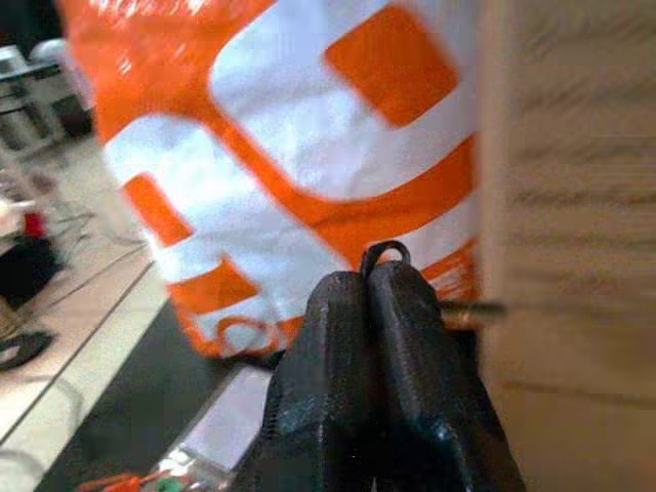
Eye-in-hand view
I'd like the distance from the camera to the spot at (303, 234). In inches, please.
The spot at (303, 234) is at a depth of 10.7 in.
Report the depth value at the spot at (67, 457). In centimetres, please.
From the lens, the spot at (67, 457) is about 35.1 cm away.
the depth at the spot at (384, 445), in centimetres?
The spot at (384, 445) has a depth from the camera of 6.3 cm.
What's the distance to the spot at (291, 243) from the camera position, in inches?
In this image, the depth of the spot at (291, 243) is roughly 10.9 in.
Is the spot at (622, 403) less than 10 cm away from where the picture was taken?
no
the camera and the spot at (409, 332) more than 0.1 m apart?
no
